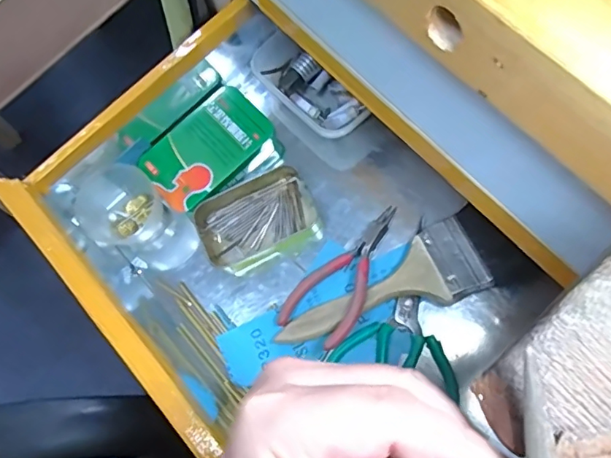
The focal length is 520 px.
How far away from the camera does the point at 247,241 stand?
0.43 meters

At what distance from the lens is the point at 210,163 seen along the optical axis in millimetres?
434

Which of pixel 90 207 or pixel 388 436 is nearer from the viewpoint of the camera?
pixel 388 436

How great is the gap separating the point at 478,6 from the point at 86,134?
312mm

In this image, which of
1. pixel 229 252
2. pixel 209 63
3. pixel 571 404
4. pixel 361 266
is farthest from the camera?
pixel 209 63

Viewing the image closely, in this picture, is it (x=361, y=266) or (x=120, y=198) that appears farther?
(x=120, y=198)

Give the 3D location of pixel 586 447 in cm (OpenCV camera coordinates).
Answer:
(8.2, 6.4, 14.8)

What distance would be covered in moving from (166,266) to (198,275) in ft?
0.21

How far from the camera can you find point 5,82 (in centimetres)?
50.9

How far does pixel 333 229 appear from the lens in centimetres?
42.8

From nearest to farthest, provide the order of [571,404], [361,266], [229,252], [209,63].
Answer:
[571,404]
[361,266]
[229,252]
[209,63]

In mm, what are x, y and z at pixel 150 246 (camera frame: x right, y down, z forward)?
(-135, 15, 462)

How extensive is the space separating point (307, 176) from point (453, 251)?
0.14 metres

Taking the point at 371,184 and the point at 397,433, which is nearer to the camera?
the point at 397,433

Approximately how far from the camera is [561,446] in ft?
0.49

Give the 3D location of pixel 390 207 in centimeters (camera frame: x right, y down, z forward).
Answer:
(7.0, -1.8, 42.2)

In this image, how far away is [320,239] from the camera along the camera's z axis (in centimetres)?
42.9

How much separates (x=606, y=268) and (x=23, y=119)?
869mm

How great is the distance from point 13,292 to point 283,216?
0.97 meters

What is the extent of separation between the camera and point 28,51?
49.9 centimetres

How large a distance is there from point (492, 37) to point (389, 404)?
0.439 ft

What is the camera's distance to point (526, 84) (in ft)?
0.61

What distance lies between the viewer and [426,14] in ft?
0.68
